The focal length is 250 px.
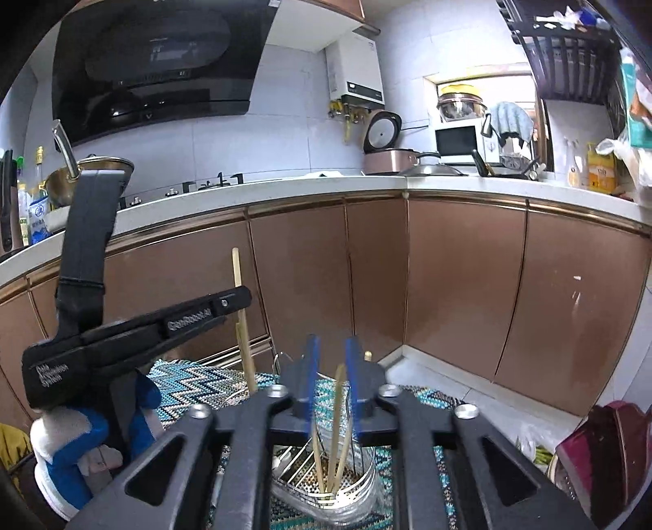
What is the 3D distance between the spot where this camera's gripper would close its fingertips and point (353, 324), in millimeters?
713

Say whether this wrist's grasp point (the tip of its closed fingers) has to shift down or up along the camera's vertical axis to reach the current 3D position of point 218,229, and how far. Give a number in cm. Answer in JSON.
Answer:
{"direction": "up", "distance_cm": 13.9}

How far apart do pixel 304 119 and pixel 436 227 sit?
0.877m

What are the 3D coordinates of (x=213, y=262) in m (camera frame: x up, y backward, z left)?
(0.034, -0.503, 0.258)

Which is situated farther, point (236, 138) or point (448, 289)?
point (236, 138)

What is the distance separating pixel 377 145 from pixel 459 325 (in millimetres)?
1078

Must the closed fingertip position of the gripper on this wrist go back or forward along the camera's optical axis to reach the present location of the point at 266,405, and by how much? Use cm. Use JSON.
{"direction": "back", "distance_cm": 5.7}

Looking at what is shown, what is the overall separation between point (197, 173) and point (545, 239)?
1.272 meters

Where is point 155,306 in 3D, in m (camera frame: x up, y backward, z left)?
(-0.061, -0.434, 0.372)

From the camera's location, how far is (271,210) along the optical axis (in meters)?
0.562

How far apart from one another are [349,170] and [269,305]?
1.046 m

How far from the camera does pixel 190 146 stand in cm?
82.6

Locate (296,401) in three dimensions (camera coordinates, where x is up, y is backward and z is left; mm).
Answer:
(-42, -77, 12)

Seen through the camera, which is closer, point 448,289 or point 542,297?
point 542,297

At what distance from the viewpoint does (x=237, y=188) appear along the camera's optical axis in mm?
490

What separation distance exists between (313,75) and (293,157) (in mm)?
540

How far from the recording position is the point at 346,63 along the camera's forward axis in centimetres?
100.8

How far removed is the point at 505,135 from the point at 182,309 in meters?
1.160

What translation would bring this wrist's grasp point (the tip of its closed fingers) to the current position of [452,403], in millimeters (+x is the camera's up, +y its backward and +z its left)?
(-152, -183, -179)

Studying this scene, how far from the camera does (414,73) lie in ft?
3.602

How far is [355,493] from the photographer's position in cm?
14.9

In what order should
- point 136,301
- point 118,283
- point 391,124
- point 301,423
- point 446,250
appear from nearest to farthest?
1. point 301,423
2. point 118,283
3. point 136,301
4. point 446,250
5. point 391,124

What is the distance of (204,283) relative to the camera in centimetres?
49.9

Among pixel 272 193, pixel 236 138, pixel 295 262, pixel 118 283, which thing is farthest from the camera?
pixel 236 138

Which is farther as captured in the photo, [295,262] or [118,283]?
[295,262]

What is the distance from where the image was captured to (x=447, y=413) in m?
0.069

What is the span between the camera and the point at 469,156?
3.389ft
